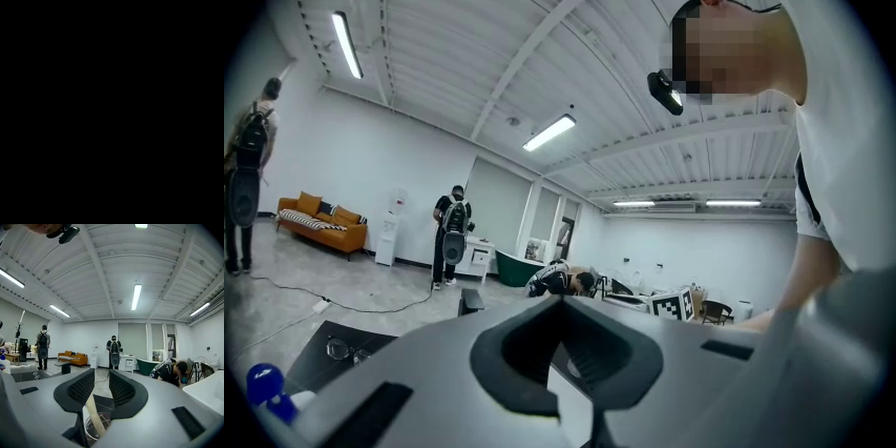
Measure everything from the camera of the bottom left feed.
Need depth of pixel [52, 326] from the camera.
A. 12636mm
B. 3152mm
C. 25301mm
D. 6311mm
B. 3152mm
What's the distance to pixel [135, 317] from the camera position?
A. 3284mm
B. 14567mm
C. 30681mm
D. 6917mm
A. 3284mm
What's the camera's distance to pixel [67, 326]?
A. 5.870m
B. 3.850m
B. 3.850m
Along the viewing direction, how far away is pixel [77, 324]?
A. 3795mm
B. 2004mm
A. 3795mm
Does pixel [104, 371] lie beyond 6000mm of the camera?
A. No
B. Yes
A. No
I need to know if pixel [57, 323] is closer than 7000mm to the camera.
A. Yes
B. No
A. Yes
